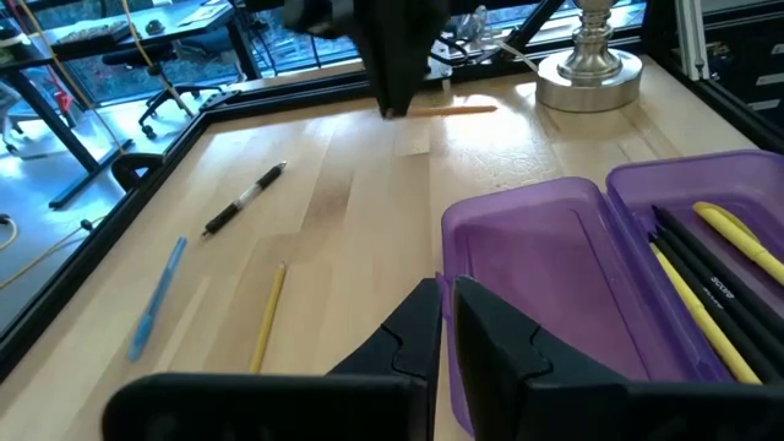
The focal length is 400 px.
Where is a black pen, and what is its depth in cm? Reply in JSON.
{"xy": [229, 212], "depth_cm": 46.2}
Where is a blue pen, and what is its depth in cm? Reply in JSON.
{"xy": [148, 317], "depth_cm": 36.7}
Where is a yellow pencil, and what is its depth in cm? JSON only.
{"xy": [282, 268], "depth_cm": 38.4}
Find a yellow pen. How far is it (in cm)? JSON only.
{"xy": [725, 349], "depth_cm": 24.4}
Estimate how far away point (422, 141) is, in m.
0.52
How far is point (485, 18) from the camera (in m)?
0.70
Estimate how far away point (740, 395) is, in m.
0.03
